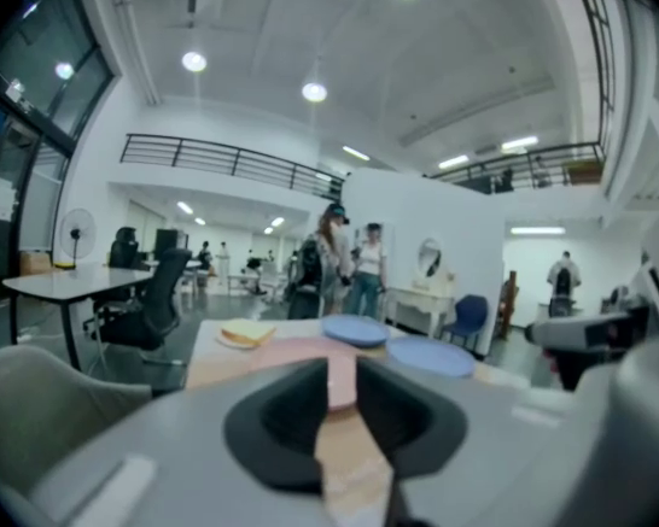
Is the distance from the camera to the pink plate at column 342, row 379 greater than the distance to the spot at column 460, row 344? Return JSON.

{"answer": false}

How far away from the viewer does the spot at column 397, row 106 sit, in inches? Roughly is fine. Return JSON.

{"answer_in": 171}

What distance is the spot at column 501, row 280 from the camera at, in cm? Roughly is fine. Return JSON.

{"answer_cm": 166}

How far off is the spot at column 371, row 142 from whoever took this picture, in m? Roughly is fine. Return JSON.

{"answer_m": 5.53}

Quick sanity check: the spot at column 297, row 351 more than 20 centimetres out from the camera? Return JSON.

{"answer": true}

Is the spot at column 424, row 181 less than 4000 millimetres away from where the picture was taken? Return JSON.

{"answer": true}

